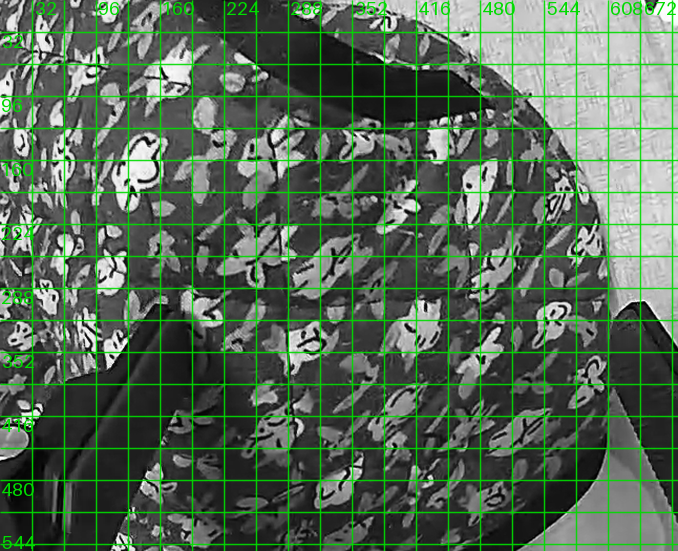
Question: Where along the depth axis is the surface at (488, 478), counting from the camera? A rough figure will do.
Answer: 16 centimeters

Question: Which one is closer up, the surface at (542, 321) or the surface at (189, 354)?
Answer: The surface at (189, 354)

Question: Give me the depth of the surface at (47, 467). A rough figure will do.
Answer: 8 centimeters

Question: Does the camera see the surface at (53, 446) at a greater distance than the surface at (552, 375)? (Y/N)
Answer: N

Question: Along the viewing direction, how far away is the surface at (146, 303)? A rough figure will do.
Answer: 13 centimeters

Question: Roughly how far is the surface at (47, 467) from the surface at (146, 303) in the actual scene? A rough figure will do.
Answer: 5 centimeters

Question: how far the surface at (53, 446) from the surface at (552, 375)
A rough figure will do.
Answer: 12 centimeters

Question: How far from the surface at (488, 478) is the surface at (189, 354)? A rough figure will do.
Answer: 9 centimeters

